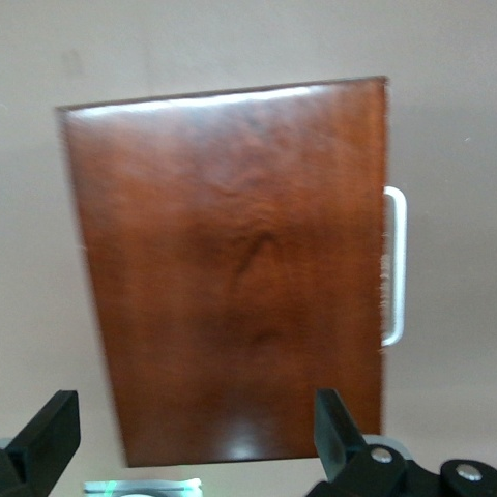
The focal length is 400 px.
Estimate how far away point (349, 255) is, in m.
0.336
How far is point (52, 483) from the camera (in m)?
0.129
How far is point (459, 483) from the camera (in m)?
0.093
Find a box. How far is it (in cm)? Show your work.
Location: (231, 269)
Edge pixels: (224, 91), (261, 458)
Size in the image = √((261 − 224)² + (458 − 91)²) = 369 px
Physical size ≈ 34.0 cm
Depth = focal length × physical size / size in the image = 400 × 34.0 / 369 = 36.9 cm
